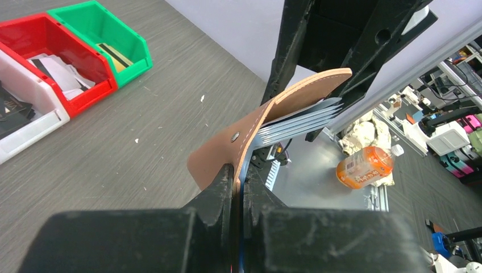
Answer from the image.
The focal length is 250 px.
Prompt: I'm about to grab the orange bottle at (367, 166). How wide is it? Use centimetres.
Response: approximately 10.3cm

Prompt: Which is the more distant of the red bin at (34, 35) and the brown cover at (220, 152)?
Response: the red bin

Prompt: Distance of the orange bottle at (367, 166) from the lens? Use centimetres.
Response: approximately 73.0cm

